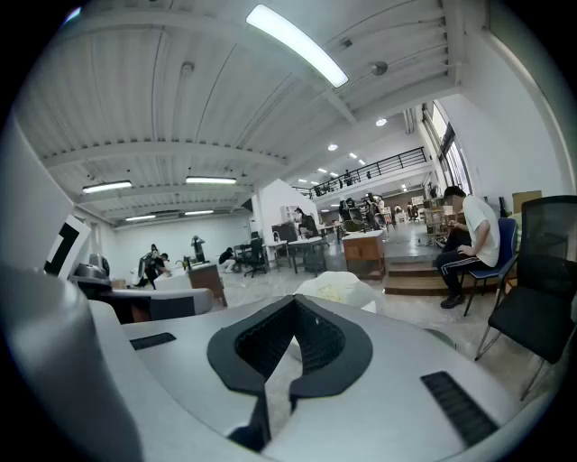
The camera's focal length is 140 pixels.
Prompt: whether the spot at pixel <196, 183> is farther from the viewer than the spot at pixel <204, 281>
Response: yes

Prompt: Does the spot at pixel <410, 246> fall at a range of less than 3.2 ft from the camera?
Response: no

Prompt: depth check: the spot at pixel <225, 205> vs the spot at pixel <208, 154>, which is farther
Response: the spot at pixel <225, 205>

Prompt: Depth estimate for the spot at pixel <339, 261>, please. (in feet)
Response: around 8.7 ft

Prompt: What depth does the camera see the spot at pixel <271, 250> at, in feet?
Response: around 14.0 ft

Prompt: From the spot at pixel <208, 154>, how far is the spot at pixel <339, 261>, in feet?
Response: around 10.5 ft

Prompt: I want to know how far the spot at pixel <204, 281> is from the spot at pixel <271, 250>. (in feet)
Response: around 8.4 ft

